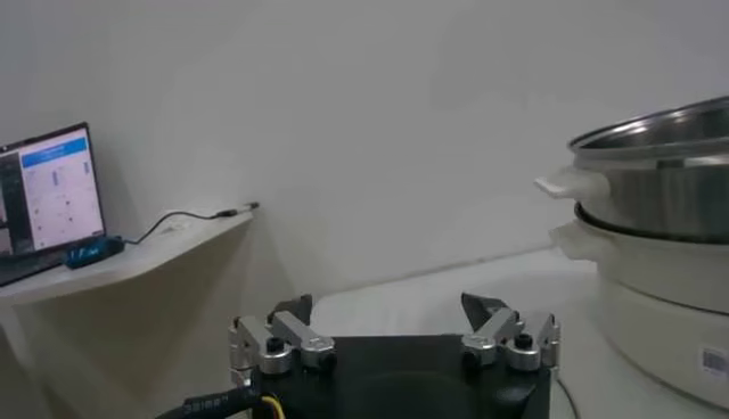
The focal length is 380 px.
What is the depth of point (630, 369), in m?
0.361
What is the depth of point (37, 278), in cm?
54.6
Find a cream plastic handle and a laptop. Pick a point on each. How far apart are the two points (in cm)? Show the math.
Cream plastic handle: at (575, 183), depth ~ 32.7 cm
Laptop: at (51, 218), depth ~ 76.5 cm
Gap across the image ~ 83.7 cm
Depth gap = 76.5 - 32.7 = 43.8 cm
Total distance = sqrt(gap across the image**2 + depth gap**2) = sqrt(83.7**2 + 43.8**2) = 94.5 cm
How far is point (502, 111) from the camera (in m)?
0.665
